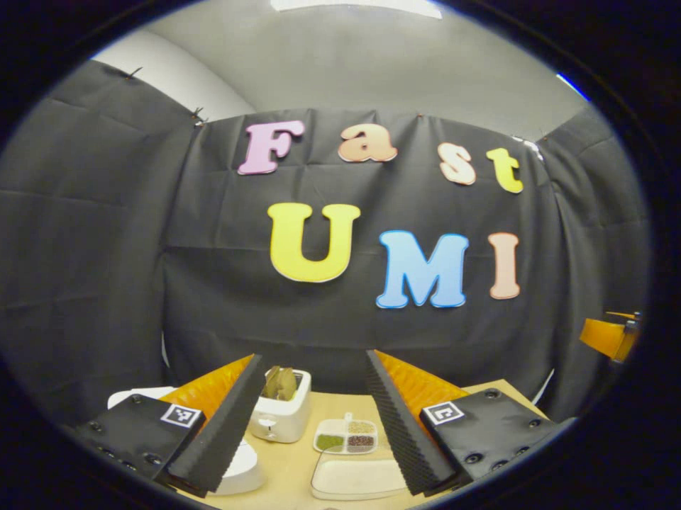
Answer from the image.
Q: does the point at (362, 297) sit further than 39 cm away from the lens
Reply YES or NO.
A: YES
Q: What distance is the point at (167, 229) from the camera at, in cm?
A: approx. 82.8 cm
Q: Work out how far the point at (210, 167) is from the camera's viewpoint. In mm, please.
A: approx. 878 mm
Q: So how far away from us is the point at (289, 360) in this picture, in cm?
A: approx. 79.1 cm
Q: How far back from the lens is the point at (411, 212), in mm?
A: approx. 841 mm
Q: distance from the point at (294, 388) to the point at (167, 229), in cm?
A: approx. 94.6 cm
